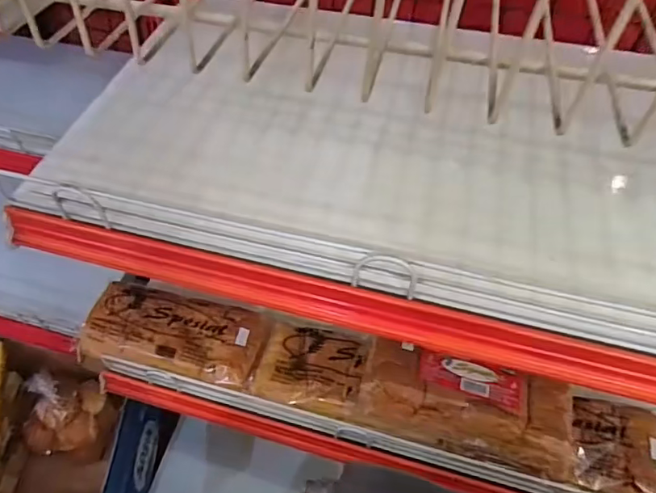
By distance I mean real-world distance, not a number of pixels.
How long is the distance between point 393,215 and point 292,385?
0.270 meters

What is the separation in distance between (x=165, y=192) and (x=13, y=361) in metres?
0.641

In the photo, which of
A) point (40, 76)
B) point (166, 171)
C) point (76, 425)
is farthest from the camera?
point (76, 425)

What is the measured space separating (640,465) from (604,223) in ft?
0.958

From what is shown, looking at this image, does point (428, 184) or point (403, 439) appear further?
point (403, 439)

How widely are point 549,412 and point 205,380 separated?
368 millimetres

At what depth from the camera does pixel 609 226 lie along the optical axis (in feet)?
1.451

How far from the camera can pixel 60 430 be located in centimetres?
86.4

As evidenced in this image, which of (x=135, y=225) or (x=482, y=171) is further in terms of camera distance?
(x=482, y=171)

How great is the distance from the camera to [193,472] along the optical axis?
0.984 meters

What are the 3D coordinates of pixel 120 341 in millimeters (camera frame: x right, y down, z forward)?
(-254, 116, 609)

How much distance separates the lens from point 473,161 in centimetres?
48.8

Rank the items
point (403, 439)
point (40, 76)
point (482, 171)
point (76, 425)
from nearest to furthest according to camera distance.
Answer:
point (482, 171)
point (403, 439)
point (40, 76)
point (76, 425)

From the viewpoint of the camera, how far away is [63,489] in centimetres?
95.0

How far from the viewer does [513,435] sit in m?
0.534

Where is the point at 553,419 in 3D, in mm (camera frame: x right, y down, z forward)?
(219, 170, 538)

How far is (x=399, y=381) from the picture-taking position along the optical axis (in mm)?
558

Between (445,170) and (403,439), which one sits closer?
(445,170)

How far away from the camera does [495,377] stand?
55.0cm

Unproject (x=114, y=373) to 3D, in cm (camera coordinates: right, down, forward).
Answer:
(-27.5, 16.3, 63.9)

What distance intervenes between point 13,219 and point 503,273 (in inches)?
15.27

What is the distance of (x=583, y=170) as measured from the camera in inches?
18.84

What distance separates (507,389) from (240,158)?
1.150 feet
